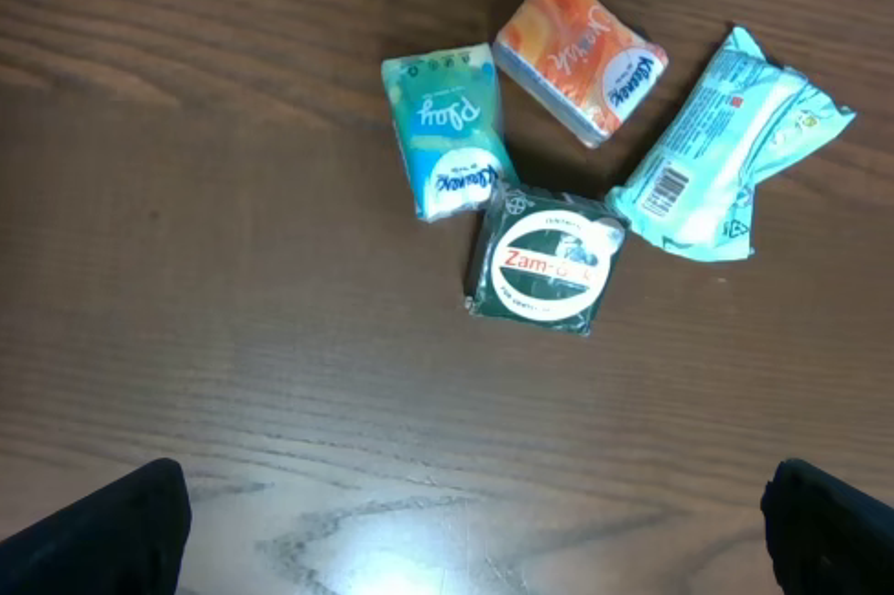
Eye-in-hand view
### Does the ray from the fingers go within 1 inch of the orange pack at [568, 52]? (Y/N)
N

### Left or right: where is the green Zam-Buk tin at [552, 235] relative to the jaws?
Right

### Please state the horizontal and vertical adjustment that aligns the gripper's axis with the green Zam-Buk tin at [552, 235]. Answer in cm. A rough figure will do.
Right: 4 centimeters, then down: 3 centimeters

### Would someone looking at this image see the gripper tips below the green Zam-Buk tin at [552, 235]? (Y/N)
Y

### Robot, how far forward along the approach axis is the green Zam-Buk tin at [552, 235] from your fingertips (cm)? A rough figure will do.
19 centimeters

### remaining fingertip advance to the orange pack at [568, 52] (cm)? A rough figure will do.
23 centimeters

